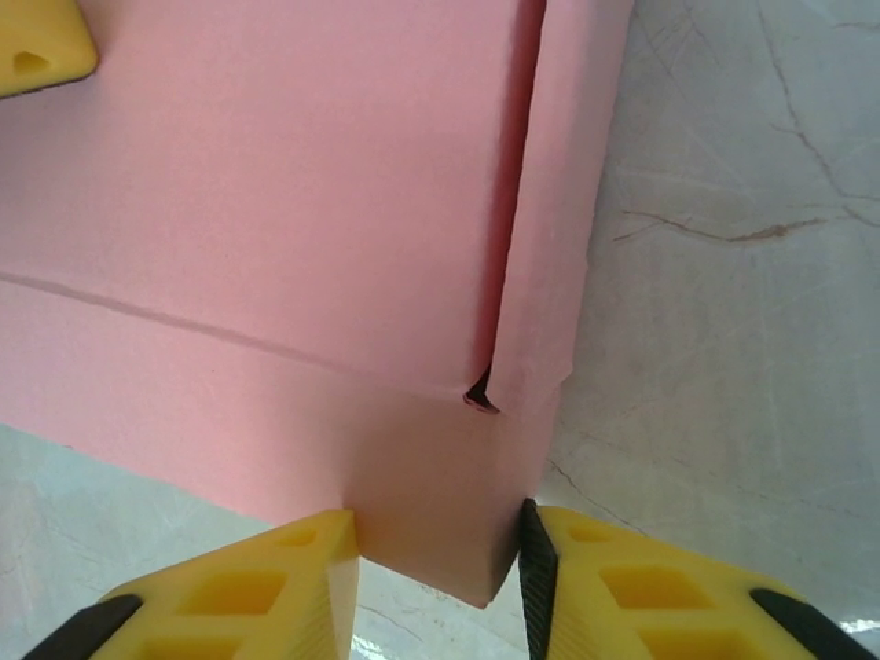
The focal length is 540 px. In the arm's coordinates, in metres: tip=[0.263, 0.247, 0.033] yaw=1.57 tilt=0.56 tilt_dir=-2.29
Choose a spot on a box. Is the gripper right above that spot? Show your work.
Box: pixel (425, 495)
Spot straight below the gripper: (442, 535)
Error right in the image ≈ 0.001 m
Error up in the image ≈ 0.011 m
Image right, in the arm's axes = (cos(yaw), sin(yaw)) = (cos(1.57), sin(1.57)) = (0.001, 1.000)
Image up, in the arm's axes = (-sin(yaw), cos(yaw)) = (-1.000, 0.001)
Move = error right × image right + error up × image up = 0.001 × (0.001, 1.000) + 0.011 × (-1.000, 0.001) = (-0.011, 0.001) m
Target = tip + move = (0.263, 0.247) + (-0.011, 0.001) = (0.252, 0.248) m
Length of the move = √((-0.011)² + 0.001²) = 0.011 m
Lined up (within 0.02 m)? 0.011 < 0.02, so yes
